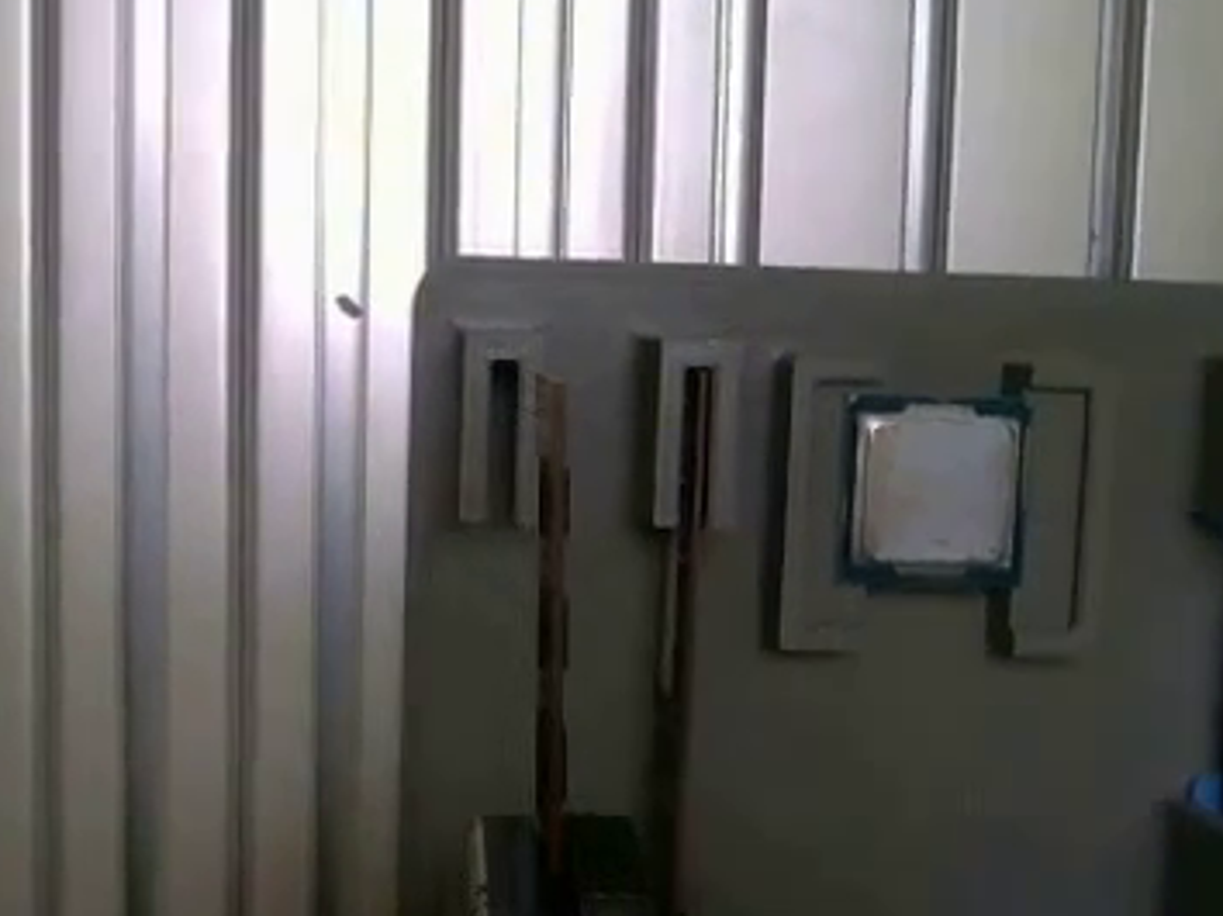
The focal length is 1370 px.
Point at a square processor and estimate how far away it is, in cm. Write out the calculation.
Location: (934, 464)
Edge pixels: (931, 585), (937, 398)
Apparent size = sqrt((937 - 931)^2 + (585 - 398)^2) = 187 px
Actual size: about 3.7 cm
Depth = focal length * actual size / apparent size = 1370 * 3.7 / 187 = 27.1 cm
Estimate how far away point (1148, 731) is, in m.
0.281
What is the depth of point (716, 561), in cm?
27.4
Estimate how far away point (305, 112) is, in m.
0.271
